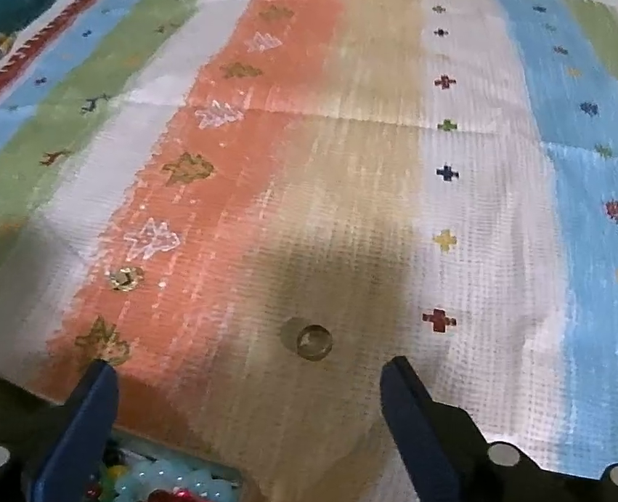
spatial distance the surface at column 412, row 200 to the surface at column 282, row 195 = 4 inches
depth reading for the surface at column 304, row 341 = 10 inches
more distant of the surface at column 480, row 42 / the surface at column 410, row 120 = the surface at column 480, row 42
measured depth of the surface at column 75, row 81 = 17 inches
